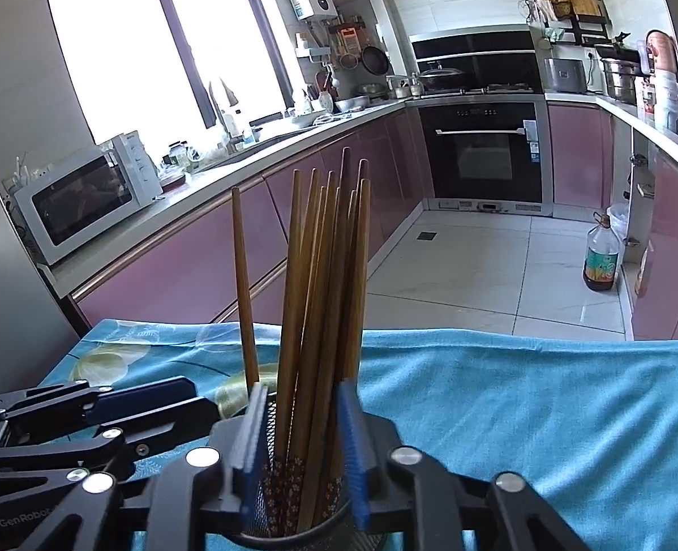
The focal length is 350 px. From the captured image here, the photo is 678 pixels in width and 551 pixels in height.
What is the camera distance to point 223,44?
5.542 feet

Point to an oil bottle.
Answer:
(600, 260)

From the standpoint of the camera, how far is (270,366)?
339 mm

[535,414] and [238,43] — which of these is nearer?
[535,414]

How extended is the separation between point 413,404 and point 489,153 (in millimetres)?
2109

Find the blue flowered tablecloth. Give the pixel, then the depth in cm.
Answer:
(554, 425), 20.7 cm

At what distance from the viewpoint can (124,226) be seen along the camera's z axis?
32.44 inches

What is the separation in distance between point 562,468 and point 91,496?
25.8 centimetres

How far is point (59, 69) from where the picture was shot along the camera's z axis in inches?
33.66

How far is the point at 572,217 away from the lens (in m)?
1.839

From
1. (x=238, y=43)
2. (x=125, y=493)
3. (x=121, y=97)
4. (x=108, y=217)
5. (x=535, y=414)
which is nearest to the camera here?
(x=125, y=493)

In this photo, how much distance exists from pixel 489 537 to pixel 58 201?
106.1cm

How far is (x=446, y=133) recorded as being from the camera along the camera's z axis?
2011 millimetres

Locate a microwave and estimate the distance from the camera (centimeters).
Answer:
(84, 204), 77.0 centimeters

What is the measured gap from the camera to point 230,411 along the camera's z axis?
29.3cm

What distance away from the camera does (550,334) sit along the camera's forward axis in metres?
1.187

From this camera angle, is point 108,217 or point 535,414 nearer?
point 535,414

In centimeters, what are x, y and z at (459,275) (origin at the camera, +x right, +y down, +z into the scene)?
(60.0, -0.8, 166.2)

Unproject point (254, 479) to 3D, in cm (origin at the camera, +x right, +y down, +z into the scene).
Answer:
(-2.1, 5.2, 7.6)

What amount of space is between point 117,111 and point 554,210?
247.9 centimetres
